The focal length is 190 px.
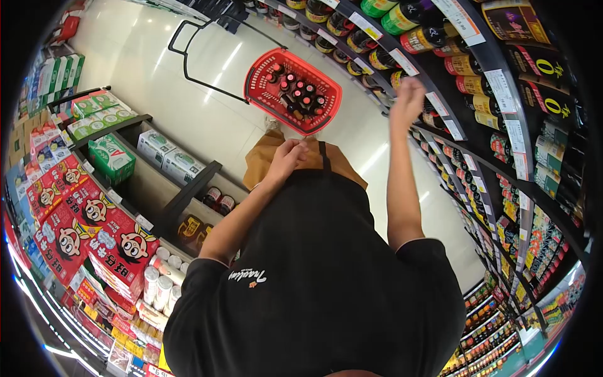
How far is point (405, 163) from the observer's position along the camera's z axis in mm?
388

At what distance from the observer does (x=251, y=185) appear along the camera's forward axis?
0.574 metres

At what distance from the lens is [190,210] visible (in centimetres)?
94.0

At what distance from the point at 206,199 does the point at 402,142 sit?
3.747ft

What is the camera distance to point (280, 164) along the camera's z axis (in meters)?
0.435

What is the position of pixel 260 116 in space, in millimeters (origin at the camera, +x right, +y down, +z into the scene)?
(-264, -481, 1185)

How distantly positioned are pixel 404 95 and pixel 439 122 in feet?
1.419

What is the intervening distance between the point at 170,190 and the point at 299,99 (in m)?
0.873

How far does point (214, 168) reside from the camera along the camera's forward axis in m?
1.239

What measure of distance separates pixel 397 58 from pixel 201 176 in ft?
3.750

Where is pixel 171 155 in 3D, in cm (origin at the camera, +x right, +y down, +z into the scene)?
(-83.8, -22.2, 104.1)

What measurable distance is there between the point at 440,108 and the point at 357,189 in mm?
369

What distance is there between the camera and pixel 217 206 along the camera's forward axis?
118.1 cm

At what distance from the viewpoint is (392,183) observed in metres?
0.413

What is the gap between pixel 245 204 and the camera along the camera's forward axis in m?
0.398

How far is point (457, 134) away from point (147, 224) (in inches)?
47.84

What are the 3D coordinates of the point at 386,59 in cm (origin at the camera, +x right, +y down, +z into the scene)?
(28.6, -43.7, 49.3)

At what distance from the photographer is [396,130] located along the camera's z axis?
0.380m
